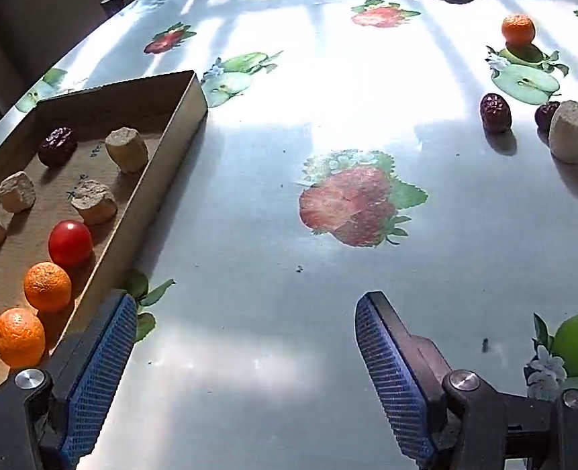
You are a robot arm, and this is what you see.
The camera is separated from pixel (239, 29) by 42.4 cm.
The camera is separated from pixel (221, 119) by 31.6 cm.
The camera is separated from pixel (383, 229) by 21.8 cm.
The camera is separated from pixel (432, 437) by 7.1 cm.
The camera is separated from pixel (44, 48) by 156.1 cm.
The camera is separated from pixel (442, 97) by 27.4 cm.
